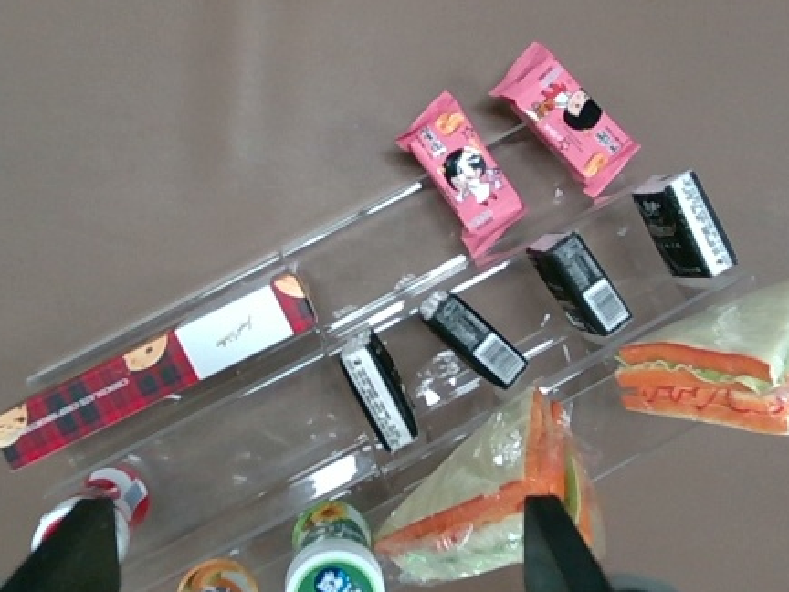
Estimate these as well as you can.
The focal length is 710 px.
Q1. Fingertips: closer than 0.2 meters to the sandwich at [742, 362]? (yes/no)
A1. No.

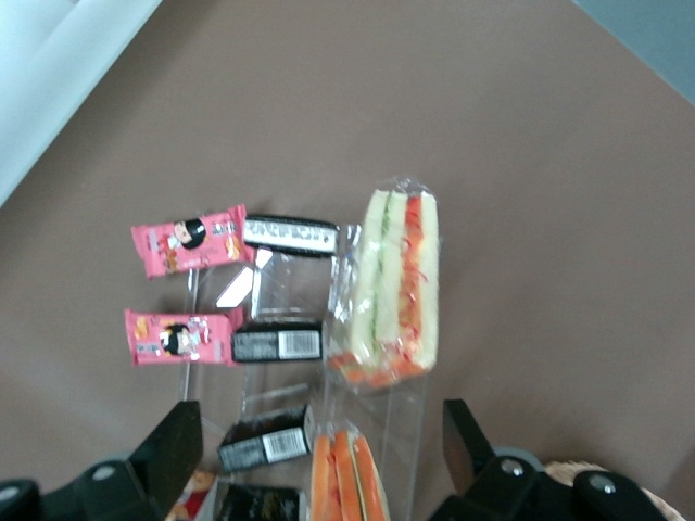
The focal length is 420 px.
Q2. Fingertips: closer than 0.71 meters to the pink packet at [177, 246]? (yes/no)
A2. Yes.

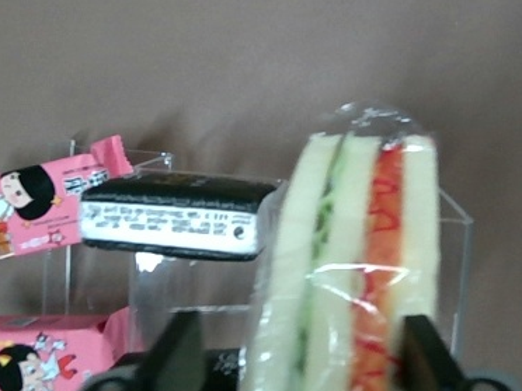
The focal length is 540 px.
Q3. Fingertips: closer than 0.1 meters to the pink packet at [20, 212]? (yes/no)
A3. No.

